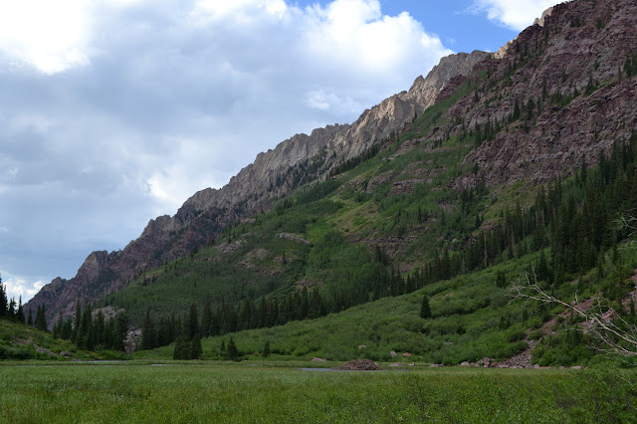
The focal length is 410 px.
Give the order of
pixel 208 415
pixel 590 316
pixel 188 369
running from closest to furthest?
pixel 590 316
pixel 208 415
pixel 188 369

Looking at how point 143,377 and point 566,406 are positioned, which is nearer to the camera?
point 566,406

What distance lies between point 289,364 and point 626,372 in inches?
2414

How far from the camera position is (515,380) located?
28672 millimetres

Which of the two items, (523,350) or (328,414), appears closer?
(328,414)

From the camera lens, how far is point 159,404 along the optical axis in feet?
64.5

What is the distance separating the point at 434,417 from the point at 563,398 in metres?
9.15

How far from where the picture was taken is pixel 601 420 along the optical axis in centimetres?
1528

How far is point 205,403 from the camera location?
20453mm

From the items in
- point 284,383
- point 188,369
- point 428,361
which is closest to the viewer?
point 284,383

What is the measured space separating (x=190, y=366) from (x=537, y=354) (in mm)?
49312

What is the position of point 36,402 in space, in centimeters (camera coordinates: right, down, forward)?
(-1232, 832, 1783)

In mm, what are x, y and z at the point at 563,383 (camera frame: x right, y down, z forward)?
(13309, 9313, 22156)

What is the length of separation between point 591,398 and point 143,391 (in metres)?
23.0

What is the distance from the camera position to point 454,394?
2308 centimetres

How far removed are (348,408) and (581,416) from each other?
31.8 feet

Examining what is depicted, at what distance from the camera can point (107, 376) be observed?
1171 inches

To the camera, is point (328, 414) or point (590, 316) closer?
point (590, 316)

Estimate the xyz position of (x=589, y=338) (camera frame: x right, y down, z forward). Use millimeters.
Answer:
(33990, 15904, 51188)

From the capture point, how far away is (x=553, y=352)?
53.9 m

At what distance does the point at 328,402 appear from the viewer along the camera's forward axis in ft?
72.8

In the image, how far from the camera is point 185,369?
4803 cm

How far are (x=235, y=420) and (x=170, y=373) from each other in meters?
23.9
